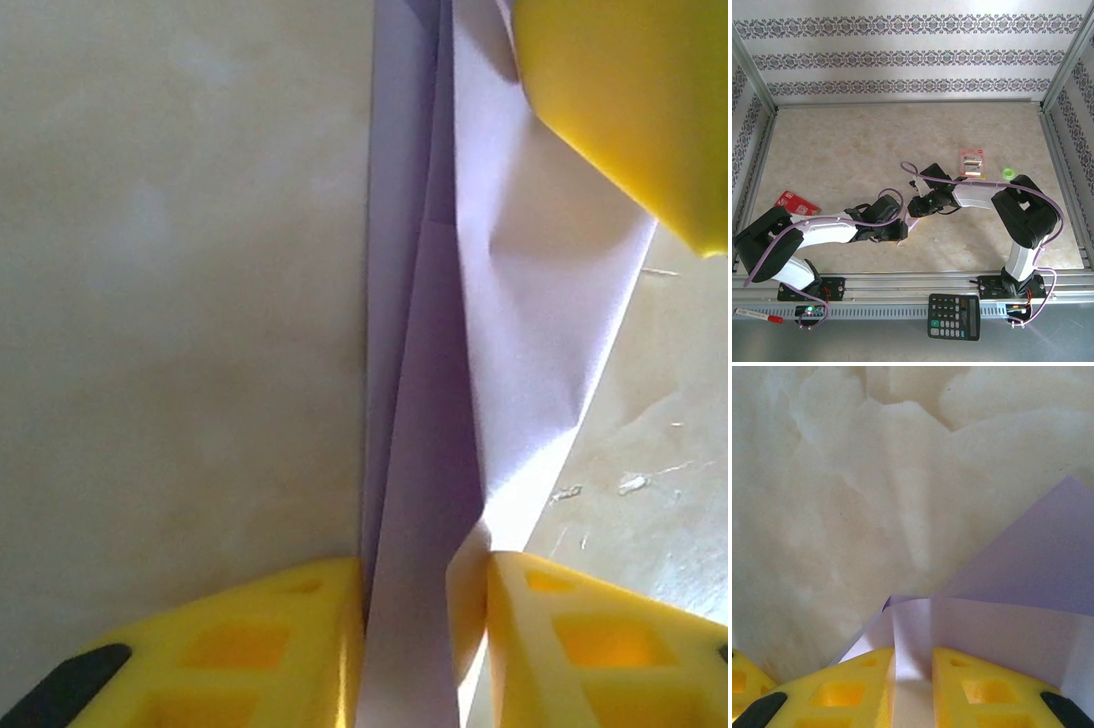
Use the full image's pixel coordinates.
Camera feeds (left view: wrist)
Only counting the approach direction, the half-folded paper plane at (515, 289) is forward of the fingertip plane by 2.0 cm.
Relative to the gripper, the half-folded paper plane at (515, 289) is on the right.
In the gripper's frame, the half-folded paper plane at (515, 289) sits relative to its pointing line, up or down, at 4.0 cm up.
